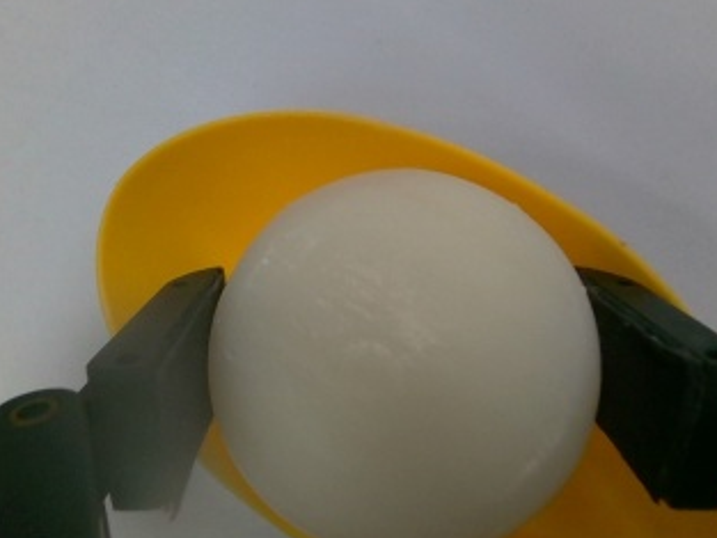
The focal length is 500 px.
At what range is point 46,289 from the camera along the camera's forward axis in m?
0.169

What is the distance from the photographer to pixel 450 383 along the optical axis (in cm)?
7.2

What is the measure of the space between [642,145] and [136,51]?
0.175 meters

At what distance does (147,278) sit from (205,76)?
9.8 cm

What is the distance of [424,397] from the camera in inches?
2.83

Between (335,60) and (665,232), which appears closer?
(665,232)

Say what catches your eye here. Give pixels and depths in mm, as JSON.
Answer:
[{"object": "smooth white ball", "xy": [406, 372], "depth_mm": 72}, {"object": "yellow bowl", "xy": [211, 188], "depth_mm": 117}]

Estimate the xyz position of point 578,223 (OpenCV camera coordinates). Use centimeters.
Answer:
(3.9, -0.8, 8.9)

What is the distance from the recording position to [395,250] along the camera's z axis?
0.245 feet

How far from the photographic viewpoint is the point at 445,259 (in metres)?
0.074

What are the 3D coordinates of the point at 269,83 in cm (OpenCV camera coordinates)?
(-3.1, -6.4, 17.0)

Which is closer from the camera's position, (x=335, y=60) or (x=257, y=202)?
(x=257, y=202)

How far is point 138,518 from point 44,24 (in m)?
0.185

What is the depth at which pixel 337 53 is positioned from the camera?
168 mm

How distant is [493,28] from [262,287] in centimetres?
12.9

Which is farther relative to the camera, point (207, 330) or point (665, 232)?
point (665, 232)

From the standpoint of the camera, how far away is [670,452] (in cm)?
7.0

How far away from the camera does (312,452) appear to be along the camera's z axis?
0.244 feet
